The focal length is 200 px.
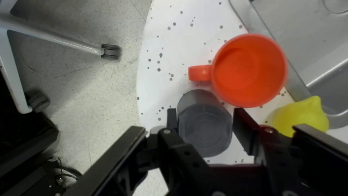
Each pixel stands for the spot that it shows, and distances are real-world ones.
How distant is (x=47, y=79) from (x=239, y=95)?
33.82 inches

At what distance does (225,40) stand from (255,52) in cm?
3.0

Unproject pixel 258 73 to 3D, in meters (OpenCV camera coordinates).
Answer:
(0.077, -0.022, 0.181)

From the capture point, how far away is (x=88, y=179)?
0.084 m

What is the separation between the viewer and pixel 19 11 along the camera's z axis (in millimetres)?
771

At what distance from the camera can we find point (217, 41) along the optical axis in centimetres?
19.1

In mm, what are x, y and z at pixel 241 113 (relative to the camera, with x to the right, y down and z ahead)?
(53, 12, 155)

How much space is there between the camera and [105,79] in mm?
789

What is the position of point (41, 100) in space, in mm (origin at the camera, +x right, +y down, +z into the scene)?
(-523, 10, 790)

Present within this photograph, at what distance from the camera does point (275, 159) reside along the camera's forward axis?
92mm

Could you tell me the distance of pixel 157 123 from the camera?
0.213m

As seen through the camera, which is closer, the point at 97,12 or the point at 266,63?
the point at 266,63

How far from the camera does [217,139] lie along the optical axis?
15.4 centimetres

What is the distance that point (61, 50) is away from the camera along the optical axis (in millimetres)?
784

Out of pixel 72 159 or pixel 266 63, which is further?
pixel 72 159

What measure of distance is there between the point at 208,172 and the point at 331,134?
190mm

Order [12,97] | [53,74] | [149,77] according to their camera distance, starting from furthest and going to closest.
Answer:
1. [53,74]
2. [12,97]
3. [149,77]

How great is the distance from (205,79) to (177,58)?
1.63 inches

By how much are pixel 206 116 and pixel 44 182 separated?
0.886 m

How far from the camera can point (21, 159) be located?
2.143 ft

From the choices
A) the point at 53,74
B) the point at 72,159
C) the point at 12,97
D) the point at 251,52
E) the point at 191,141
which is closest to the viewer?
the point at 191,141

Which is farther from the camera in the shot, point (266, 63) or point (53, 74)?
point (53, 74)

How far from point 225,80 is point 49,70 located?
2.731 feet
